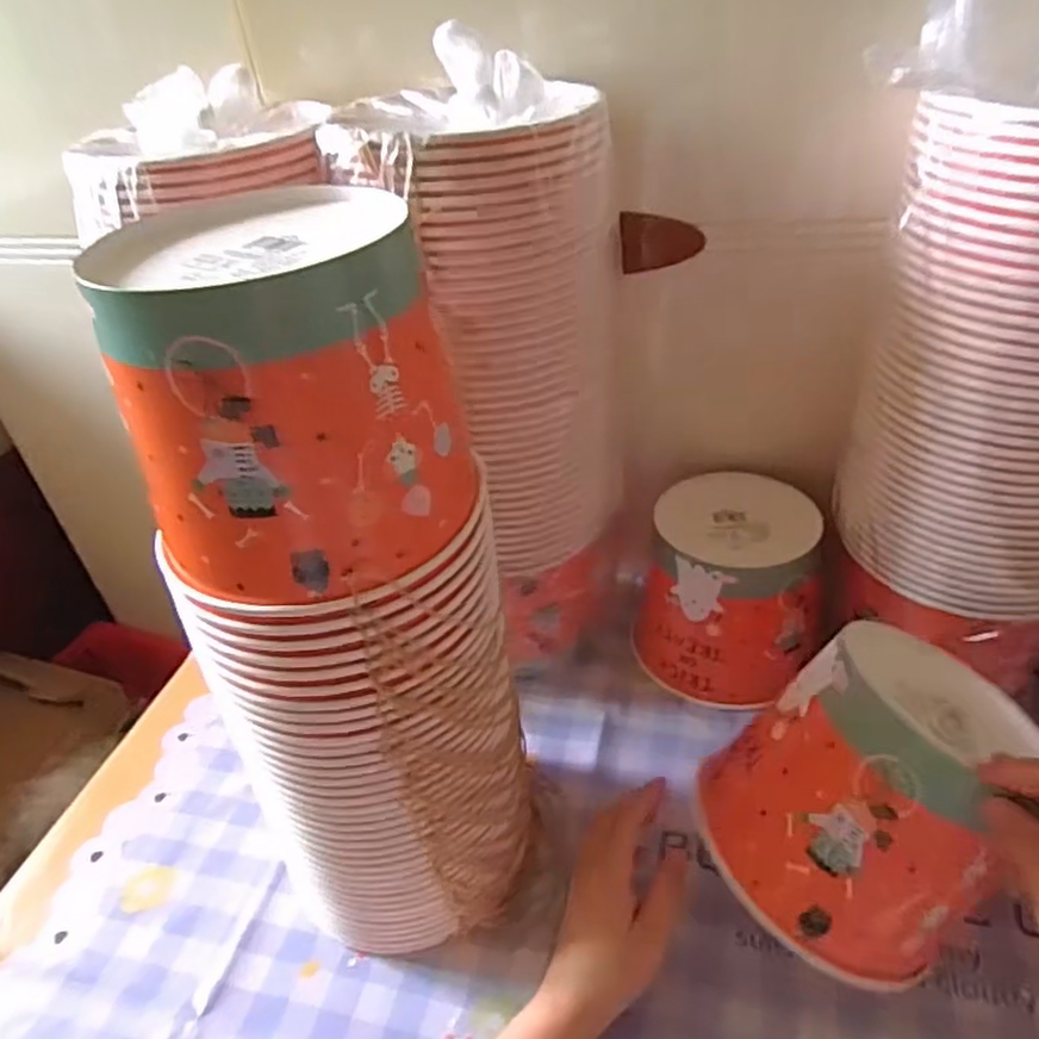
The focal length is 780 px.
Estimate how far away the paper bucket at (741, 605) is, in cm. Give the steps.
Edge pixels: (729, 471), (729, 709)
Real span ≈ 19.9 cm
Span in the image = 709 - 471 = 238 px
Depth = focal length * real span / span in the image = 780 * 19.9 / 238 = 65.2 cm
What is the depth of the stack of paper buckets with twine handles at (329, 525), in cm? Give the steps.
Edge pixels: (225, 196), (441, 938)
Real span ≈ 42.0 cm
Span in the image = sqrt((441 - 225)^2 + (938 - 196)^2) = 773 px
Depth = focal length * real span / span in the image = 780 * 42.0 / 773 = 42.4 cm
